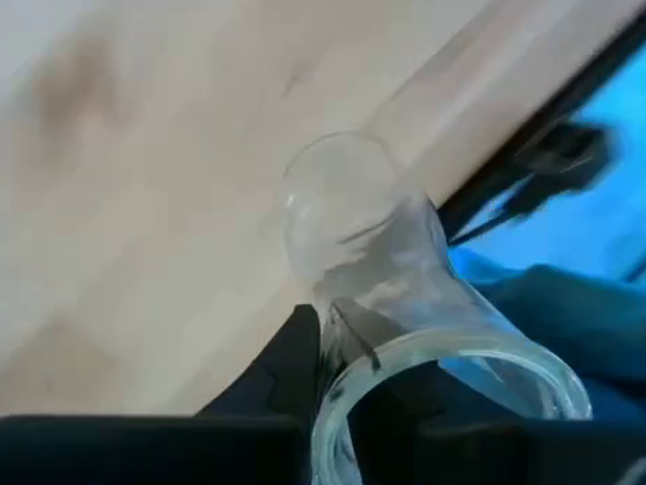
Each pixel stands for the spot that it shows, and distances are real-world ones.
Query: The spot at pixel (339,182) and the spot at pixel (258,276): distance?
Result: It's about 8.0 cm.
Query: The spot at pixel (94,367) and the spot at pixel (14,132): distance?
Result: It's about 14.3 cm.
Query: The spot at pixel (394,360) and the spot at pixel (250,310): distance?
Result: It's about 23.2 cm.
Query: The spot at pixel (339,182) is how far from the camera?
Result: Looks like 29.5 cm.
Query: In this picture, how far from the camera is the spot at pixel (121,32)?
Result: Somewhere near 21.1 cm.
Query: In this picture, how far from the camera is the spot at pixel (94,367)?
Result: Its depth is about 26.3 cm.
